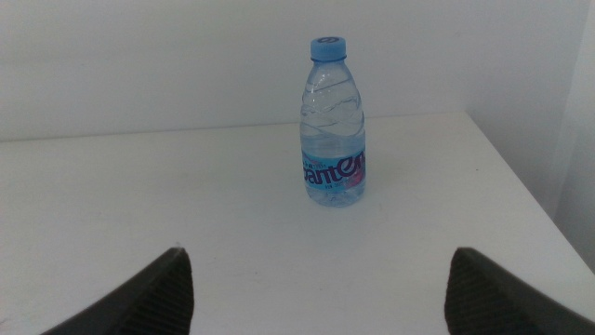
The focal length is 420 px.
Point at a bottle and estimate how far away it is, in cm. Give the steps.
Position in the image: (331, 126)
Edge pixels: (332, 36), (332, 206)
Apparent size = 206 - 36 = 170 px
True size ≈ 16.6 cm
Distance = focal length · true size / apparent size = 420 · 16.6 / 170 = 41.0 cm
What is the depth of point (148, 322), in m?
0.089
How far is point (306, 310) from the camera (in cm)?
32.6
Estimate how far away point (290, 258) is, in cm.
37.9
